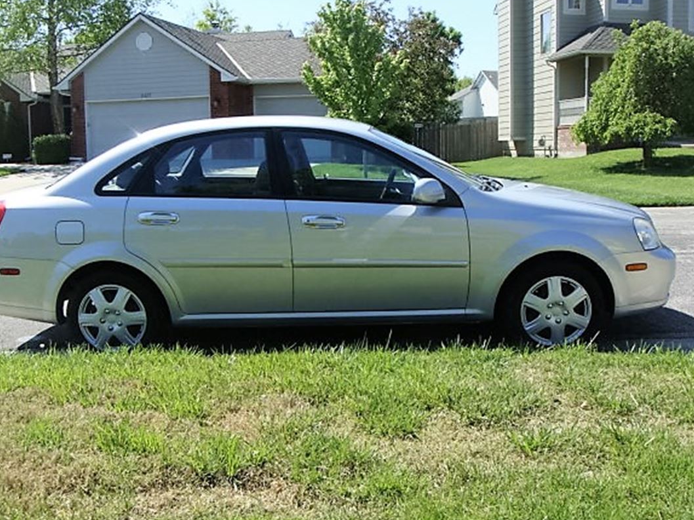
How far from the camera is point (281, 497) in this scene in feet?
11.4

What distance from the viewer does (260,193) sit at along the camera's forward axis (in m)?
5.93

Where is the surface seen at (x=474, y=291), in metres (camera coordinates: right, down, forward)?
(0.90, 0.22, 5.93)

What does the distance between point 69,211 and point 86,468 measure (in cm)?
266

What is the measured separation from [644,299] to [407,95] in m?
32.6

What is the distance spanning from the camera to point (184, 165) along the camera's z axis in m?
6.00

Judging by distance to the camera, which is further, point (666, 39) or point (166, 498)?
point (666, 39)

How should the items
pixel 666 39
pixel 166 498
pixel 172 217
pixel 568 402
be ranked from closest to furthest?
pixel 166 498, pixel 568 402, pixel 172 217, pixel 666 39

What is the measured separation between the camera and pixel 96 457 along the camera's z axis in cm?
382

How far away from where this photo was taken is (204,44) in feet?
107

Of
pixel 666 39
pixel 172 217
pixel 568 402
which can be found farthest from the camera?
pixel 666 39

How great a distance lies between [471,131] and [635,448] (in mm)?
34212

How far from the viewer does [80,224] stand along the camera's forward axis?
5867 millimetres

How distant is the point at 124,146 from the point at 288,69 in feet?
90.7

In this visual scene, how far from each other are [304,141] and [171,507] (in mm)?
3283

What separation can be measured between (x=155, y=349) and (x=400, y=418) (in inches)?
84.4

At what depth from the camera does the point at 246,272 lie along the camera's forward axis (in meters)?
5.88

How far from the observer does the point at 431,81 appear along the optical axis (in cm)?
3835

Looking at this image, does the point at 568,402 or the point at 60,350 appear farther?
the point at 60,350

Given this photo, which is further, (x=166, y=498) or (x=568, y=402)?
(x=568, y=402)

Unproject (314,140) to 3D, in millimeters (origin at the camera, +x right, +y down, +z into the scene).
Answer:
(-234, -864, 6067)

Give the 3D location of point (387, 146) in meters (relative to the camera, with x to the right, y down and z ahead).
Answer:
(0.29, -0.81, 6.02)

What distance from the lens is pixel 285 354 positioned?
553 cm
